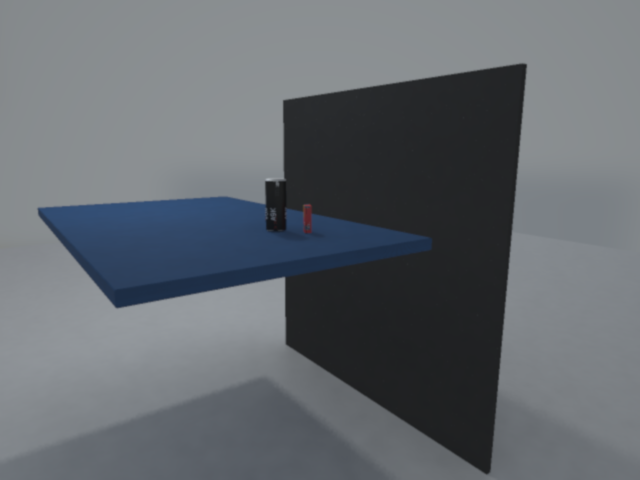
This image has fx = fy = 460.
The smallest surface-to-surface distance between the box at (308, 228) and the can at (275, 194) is 1.7 inches.
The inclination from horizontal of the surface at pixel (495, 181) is 90°.
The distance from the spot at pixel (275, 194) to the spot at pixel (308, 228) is 4.6 inches.
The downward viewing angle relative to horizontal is 11°.
